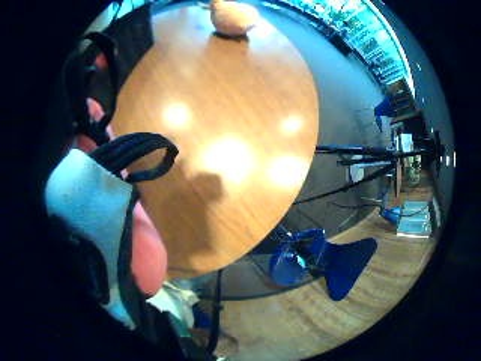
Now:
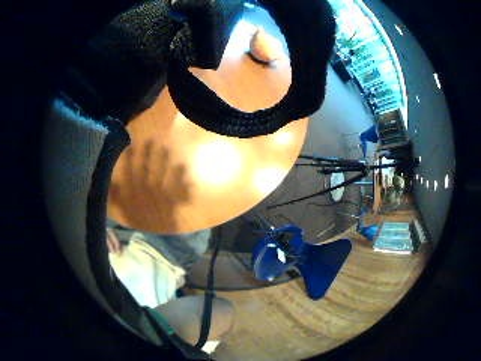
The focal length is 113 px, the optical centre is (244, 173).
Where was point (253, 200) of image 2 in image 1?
[256, 237]
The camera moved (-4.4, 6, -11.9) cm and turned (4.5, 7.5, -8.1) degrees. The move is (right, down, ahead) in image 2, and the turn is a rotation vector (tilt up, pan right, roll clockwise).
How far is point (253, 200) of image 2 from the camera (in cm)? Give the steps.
Match in image 1: (256, 237)
Lens distortion: too large to triangulate
Estimated depth ≈ 29.9 cm
